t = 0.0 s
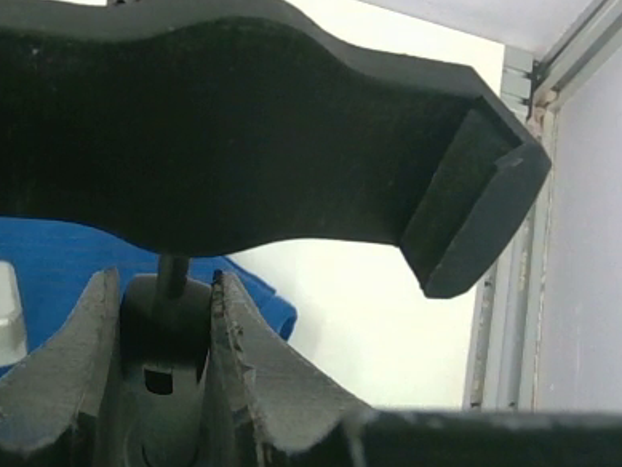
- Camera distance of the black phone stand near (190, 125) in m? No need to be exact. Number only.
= 0.08
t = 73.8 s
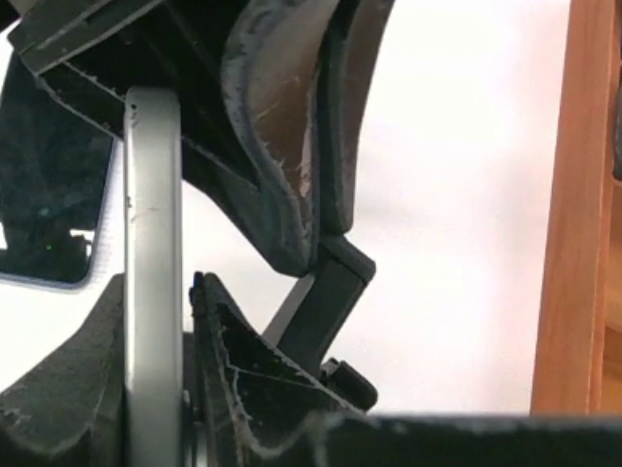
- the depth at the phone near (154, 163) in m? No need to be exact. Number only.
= 0.09
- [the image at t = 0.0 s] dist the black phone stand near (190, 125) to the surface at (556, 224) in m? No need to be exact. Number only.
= 0.55
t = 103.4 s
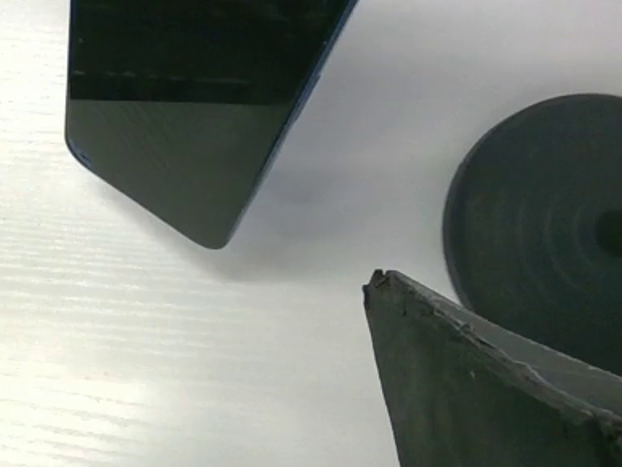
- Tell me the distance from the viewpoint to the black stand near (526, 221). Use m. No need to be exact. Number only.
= 0.28
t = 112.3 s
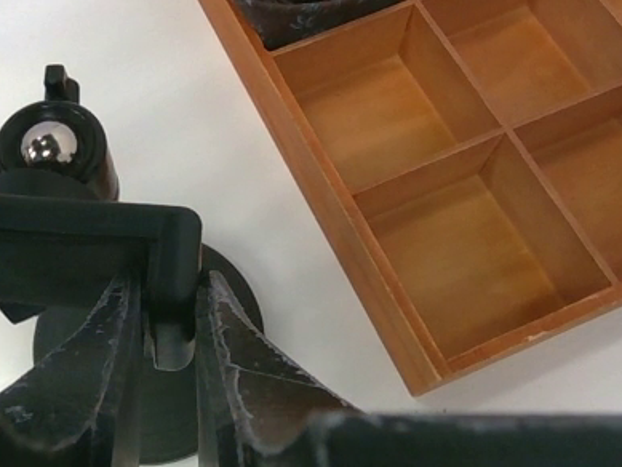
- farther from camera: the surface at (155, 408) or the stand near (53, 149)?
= surface at (155, 408)
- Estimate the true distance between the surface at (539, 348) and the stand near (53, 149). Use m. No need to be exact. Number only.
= 0.27
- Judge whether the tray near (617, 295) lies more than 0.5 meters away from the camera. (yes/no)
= no
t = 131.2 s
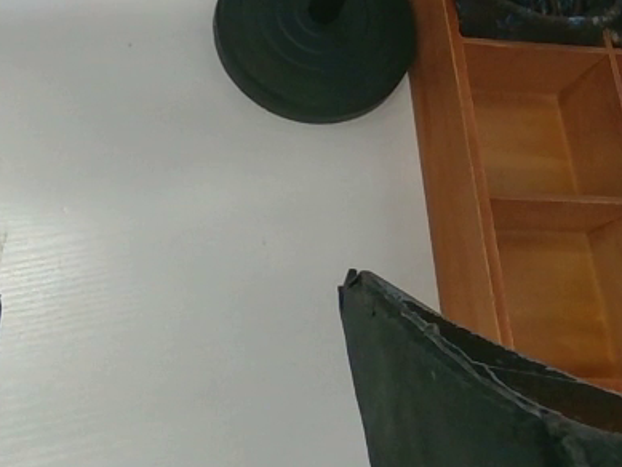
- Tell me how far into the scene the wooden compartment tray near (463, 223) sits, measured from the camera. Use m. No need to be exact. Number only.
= 0.35
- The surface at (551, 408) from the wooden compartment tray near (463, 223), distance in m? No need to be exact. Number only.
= 0.27
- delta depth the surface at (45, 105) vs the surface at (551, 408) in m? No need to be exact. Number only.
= 0.26
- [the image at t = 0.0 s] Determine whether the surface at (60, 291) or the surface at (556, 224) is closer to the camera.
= surface at (60, 291)
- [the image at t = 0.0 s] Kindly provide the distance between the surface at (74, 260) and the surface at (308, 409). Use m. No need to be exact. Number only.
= 0.39
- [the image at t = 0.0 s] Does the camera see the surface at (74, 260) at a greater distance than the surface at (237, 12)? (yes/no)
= yes
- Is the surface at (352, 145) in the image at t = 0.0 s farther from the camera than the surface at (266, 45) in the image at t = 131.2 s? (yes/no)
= no
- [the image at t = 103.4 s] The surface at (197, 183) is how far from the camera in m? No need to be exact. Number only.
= 0.21
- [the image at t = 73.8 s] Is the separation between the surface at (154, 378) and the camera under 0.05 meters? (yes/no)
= no
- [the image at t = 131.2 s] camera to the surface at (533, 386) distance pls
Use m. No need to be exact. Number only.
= 0.09
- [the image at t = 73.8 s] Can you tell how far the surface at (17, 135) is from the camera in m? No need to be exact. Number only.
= 0.37
